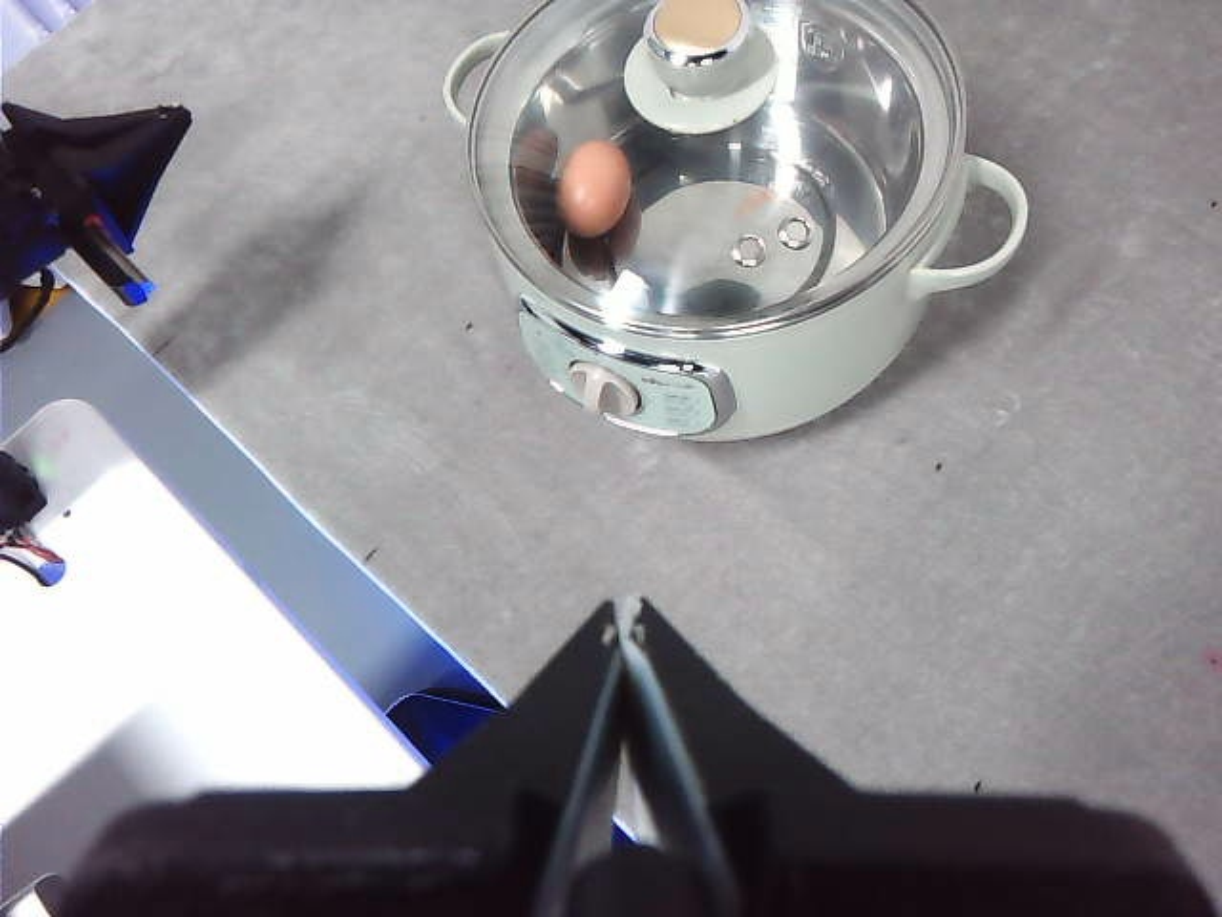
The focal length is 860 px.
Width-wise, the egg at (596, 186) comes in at 4.1 centimetres.
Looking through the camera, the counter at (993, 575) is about 45.3 centimetres away.
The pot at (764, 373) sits 40.4 centimetres from the camera.
